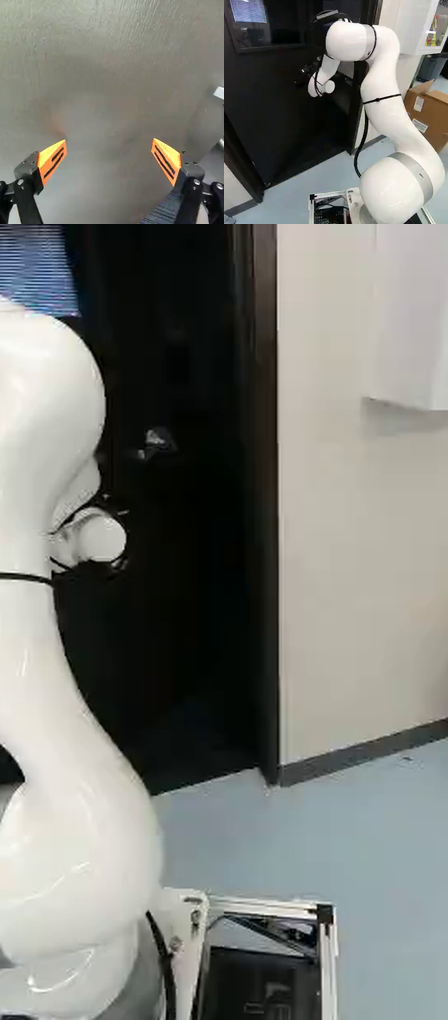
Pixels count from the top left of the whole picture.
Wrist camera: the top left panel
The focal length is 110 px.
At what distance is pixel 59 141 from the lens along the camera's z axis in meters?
0.16

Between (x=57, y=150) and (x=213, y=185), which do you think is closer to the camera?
(x=213, y=185)

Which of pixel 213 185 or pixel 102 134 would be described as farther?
pixel 102 134

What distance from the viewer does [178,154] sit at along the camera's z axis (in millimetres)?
138

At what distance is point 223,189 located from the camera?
96 mm

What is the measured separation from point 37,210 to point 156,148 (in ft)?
0.51

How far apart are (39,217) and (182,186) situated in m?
0.13

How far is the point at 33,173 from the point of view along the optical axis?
102mm

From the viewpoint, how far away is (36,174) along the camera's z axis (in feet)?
0.35

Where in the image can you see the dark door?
[94,93]

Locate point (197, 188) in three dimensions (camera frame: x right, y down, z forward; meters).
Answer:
(0.077, 0.069, 0.097)

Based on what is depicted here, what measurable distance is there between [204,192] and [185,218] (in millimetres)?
41

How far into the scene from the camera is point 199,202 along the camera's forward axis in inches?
3.39

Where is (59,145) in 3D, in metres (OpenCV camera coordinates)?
(-0.074, 0.048, 0.153)

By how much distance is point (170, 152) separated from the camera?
0.14m

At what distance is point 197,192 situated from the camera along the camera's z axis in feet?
0.31

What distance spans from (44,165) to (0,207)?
4.6cm
